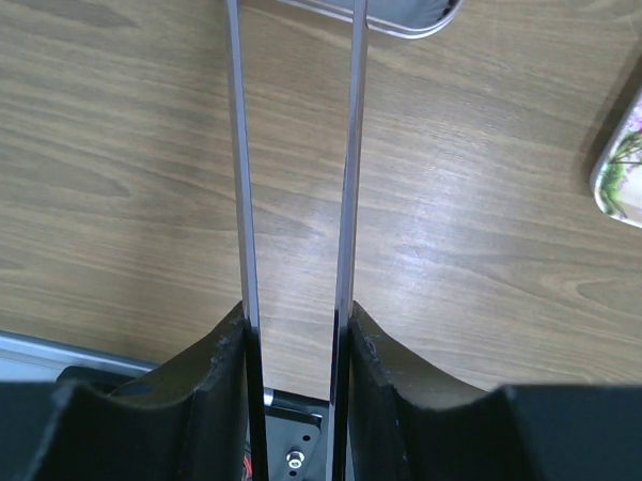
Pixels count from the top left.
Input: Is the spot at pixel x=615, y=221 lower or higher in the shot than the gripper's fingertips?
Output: The spot at pixel x=615, y=221 is higher in the shot.
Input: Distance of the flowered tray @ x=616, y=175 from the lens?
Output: Roughly 25.7 centimeters.
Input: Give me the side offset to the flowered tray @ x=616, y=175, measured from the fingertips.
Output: I'd say 19.7 centimeters to the right.
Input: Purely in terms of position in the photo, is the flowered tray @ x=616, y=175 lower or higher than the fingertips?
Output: The flowered tray @ x=616, y=175 is higher in the photo.
